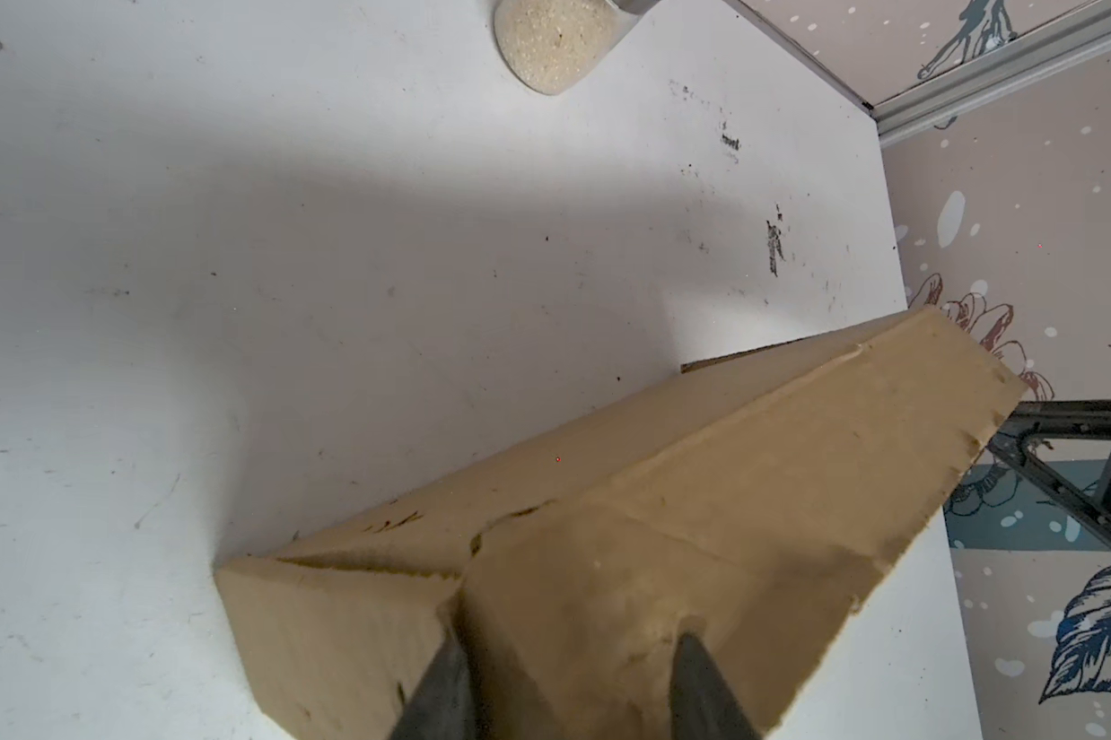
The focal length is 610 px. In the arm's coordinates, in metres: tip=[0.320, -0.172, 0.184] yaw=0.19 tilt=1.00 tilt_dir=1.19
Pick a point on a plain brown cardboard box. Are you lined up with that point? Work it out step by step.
Plain brown cardboard box: at (721, 507)
Where the gripper would land, going straight down: (559, 667)
Error right in the picture ≈ 0.044 m
Error up in the picture ≈ 0.024 m
Picture right, in the arm's axes = (cos(yaw), sin(yaw)) = (cos(0.19), sin(0.19)) = (0.982, 0.189)
Picture up, in the arm's axes = (-sin(yaw), cos(yaw)) = (-0.189, 0.982)
Move = error right * picture right + error up * picture up = 0.044 * (0.982, 0.189) + 0.024 * (-0.189, 0.982) = (0.039, 0.032) m
Goal = tip + move = (0.320, -0.172) + (0.039, 0.032) = (0.359, -0.140) m
Length of the move = sqrt(0.039^2 + 0.032^2) = 0.050 m
Lined up (within 0.02 m)? 0.050 >= 0.02, so no
